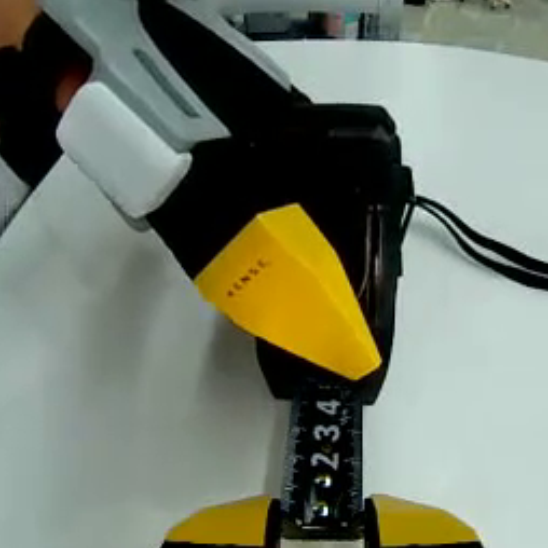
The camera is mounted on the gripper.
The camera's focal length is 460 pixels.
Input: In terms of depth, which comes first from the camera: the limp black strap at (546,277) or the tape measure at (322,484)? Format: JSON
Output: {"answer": "tape measure"}
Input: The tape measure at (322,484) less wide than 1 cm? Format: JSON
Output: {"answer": false}
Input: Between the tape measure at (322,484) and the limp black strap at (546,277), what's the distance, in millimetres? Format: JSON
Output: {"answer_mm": 154}
